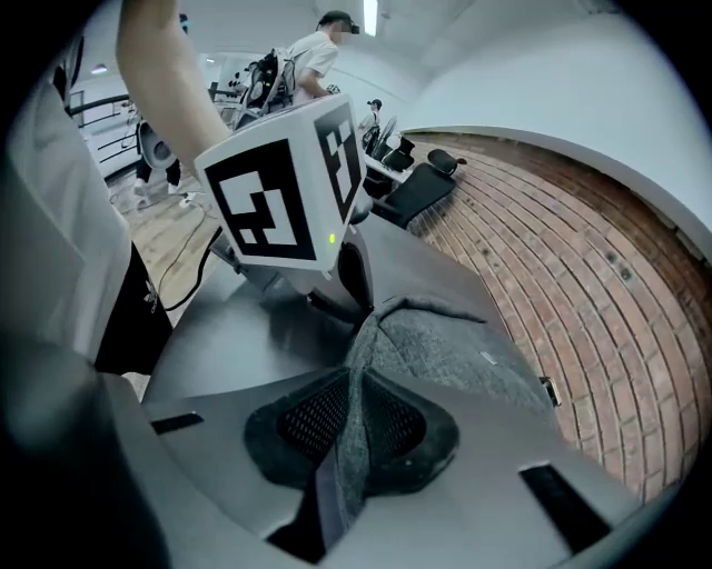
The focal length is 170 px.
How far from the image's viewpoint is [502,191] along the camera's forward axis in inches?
25.08

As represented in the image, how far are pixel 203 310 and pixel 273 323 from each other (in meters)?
0.080

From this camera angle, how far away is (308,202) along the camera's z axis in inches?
2.41

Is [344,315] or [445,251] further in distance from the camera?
[445,251]

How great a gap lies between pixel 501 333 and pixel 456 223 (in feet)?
2.434

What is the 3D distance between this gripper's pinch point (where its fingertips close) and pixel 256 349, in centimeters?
10.3

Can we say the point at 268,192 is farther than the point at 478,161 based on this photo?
No

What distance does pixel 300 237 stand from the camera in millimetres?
73

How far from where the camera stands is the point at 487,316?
0.459 meters

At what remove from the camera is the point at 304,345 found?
175 millimetres

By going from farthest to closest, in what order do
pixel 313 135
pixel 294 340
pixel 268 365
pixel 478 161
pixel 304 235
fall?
pixel 478 161, pixel 294 340, pixel 268 365, pixel 304 235, pixel 313 135

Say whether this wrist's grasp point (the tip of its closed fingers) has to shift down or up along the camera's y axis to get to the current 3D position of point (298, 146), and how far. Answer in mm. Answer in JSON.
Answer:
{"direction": "up", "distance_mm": 101}

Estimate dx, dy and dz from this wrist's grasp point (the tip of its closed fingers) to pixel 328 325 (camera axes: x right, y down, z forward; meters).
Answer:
(-0.027, -0.003, 0.097)

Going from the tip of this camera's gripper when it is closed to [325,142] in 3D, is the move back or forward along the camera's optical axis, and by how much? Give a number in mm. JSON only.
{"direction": "back", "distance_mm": 53}

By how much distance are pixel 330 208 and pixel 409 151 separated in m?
2.388

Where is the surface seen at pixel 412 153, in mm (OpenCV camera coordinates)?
(831, -1939, 2044)

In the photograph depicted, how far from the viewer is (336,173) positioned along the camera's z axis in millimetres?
68

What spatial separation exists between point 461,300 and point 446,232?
28.81 inches

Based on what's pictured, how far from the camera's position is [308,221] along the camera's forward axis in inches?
2.64

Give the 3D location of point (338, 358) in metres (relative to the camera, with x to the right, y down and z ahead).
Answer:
(-0.019, 0.084, 0.183)

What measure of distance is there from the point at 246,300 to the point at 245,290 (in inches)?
0.56

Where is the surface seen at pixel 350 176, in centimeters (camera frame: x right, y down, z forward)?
(-0.3, -6.0, 8.3)

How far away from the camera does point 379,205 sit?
35.61 inches

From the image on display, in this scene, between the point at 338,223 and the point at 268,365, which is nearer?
the point at 338,223

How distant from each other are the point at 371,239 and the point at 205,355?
36.9 cm

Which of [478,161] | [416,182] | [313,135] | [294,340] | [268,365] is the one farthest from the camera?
[416,182]

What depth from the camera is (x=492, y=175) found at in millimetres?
710
